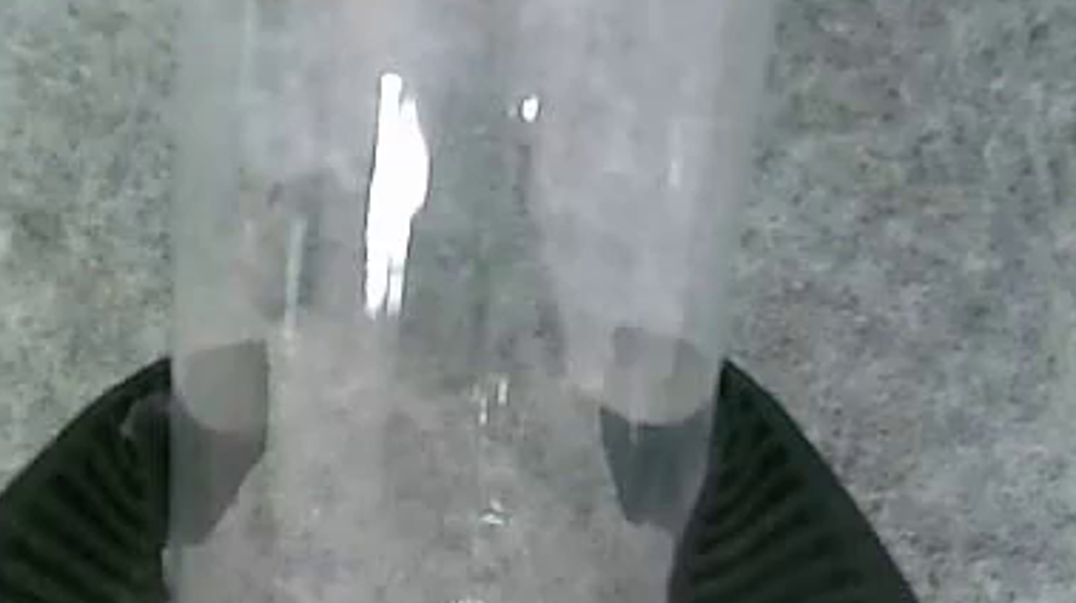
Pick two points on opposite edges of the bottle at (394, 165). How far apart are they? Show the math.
True size ≈ 5.7 cm
Endpoints: (177, 155), (740, 183)
Size in the image = sqrt((740 - 177)^2 + (183 - 155)^2) = 564 px
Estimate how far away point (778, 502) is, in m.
0.108
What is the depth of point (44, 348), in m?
0.139
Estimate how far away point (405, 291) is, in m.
0.126
